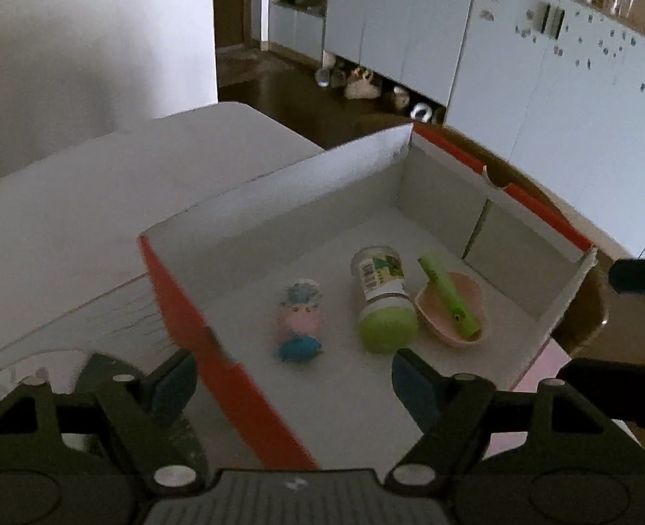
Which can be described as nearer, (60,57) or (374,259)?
(374,259)

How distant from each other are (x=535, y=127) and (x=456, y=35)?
550 millimetres

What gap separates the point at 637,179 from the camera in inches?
48.37

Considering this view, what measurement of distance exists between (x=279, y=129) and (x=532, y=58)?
4.641ft

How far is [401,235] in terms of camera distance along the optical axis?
1.289 ft

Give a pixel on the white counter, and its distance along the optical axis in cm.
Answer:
(28, 245), 33.7 cm

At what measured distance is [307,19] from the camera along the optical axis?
2205 mm

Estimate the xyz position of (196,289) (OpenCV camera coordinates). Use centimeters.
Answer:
(-9.4, 2.1, 29.3)

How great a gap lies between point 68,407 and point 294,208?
0.256 metres

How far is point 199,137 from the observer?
0.486 metres

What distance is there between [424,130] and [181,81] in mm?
1031

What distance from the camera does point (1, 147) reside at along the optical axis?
803 millimetres

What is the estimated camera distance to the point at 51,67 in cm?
78.9

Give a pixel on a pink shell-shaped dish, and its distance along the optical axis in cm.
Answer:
[475, 294], 32.6 cm

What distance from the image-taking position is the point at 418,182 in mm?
381

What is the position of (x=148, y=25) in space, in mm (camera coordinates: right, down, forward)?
(-480, -667, 916)

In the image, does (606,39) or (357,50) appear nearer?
(606,39)

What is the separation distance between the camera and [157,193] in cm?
40.6

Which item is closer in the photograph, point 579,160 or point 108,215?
point 108,215
